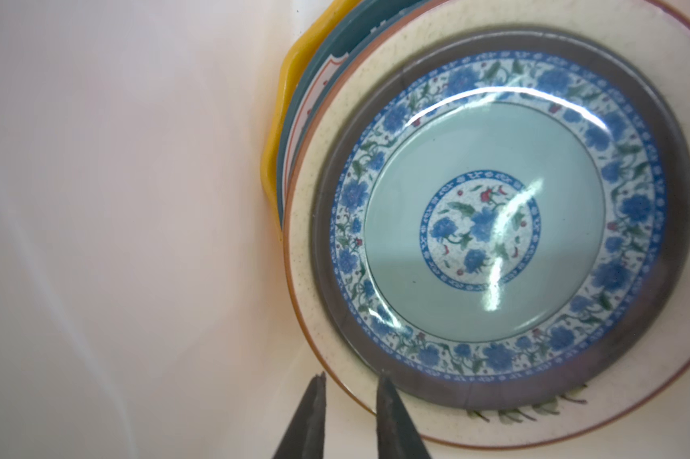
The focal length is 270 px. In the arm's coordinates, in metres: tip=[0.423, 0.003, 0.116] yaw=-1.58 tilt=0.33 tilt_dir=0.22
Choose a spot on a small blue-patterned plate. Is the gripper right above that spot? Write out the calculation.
Small blue-patterned plate: pixel (504, 215)
Where the gripper would land: (356, 334)
Offset right in the image ≈ 0.070 m
Offset up in the image ≈ 0.054 m
Image right, in the arm's axes = (cos(yaw), sin(yaw)) = (cos(-1.58), sin(-1.58)) = (-0.009, -1.000)
Image up, in the arm's axes = (-sin(yaw), cos(yaw)) = (1.000, -0.009)
Move = offset right × image right + offset up × image up = 0.070 × (-0.009, -1.000) + 0.054 × (1.000, -0.009) = (0.053, -0.070) m
Goal = tip + move = (0.423, 0.003) + (0.053, -0.070) = (0.476, -0.067) m
Distance to move = √(0.053² + (-0.070)²) = 0.088 m
Lined up (within 0.02 m)? 0.088 ≥ 0.02, so no
